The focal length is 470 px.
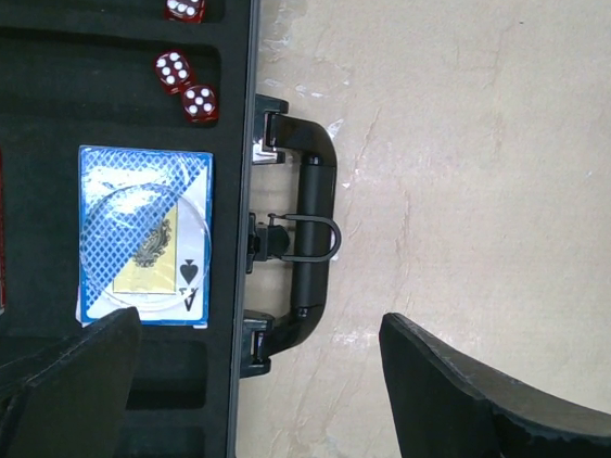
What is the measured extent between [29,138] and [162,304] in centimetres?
10.6

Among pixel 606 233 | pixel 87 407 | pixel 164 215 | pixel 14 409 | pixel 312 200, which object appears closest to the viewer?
pixel 14 409

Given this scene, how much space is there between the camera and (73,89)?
9.71 inches

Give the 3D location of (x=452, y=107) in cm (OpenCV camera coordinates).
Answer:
(9.6, -8.0, 31.6)

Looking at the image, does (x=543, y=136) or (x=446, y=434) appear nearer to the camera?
(x=446, y=434)

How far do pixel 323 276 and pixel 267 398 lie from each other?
0.328ft

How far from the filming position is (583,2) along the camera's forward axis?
0.320m

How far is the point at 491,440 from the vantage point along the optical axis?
0.072 metres

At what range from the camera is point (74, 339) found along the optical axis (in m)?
0.108

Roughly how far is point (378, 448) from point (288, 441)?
0.068m

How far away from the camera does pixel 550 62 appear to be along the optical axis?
32.2 cm

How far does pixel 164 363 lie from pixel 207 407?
0.036 metres

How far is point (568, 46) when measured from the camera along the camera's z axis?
322mm

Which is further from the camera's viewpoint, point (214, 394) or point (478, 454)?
point (214, 394)

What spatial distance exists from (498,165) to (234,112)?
18.9 cm

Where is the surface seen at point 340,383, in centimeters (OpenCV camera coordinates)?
(2.4, 11.0, 33.1)

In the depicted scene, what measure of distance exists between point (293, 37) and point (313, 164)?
0.082 metres

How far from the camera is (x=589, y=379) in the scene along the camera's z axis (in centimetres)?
36.2

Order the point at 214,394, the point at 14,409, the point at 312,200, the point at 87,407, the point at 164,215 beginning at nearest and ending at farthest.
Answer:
the point at 14,409 < the point at 87,407 < the point at 164,215 < the point at 214,394 < the point at 312,200

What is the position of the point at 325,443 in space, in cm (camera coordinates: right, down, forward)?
(1.4, 15.5, 33.5)

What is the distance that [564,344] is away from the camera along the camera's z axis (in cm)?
35.4

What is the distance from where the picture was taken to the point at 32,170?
0.229m

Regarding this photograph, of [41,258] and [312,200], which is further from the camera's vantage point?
[312,200]
